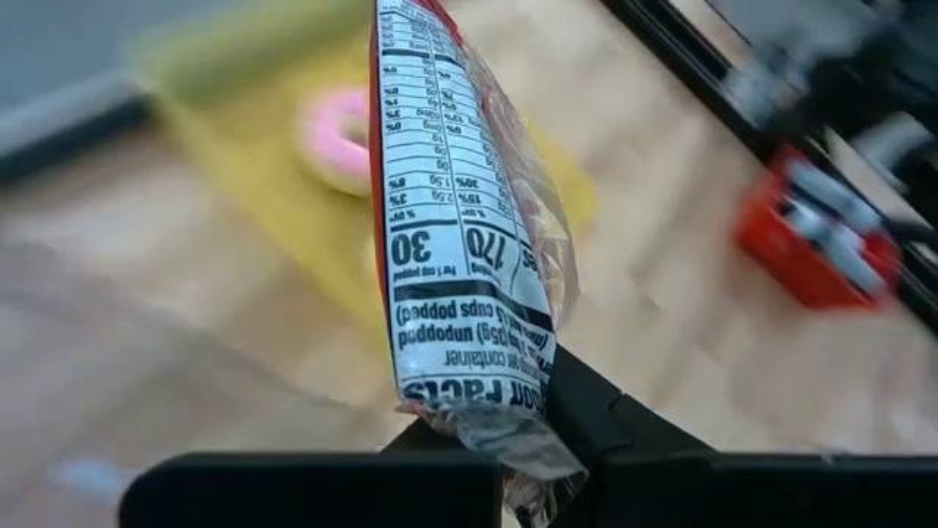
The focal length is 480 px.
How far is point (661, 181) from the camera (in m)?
0.482
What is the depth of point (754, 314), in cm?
46.0
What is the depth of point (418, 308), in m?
0.076
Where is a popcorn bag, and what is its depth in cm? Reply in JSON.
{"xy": [474, 244], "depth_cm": 8.3}
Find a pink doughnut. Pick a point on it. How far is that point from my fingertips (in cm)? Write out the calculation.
Where the fingertips would meet: at (517, 351), depth ~ 11.0 cm
Pink doughnut: at (333, 118), depth ~ 33.0 cm
Forward = object depth - fingertip depth = 33.0 - 11.0 = 22.0 cm
Right of the fingertips ~ -10.8 cm
Down from the fingertips ~ -12.4 cm
Distance = sqrt(forward**2 + right**2 + down**2) = sqrt(22.0**2 + (-10.8)**2 + (-12.4)**2) = 27.5 cm
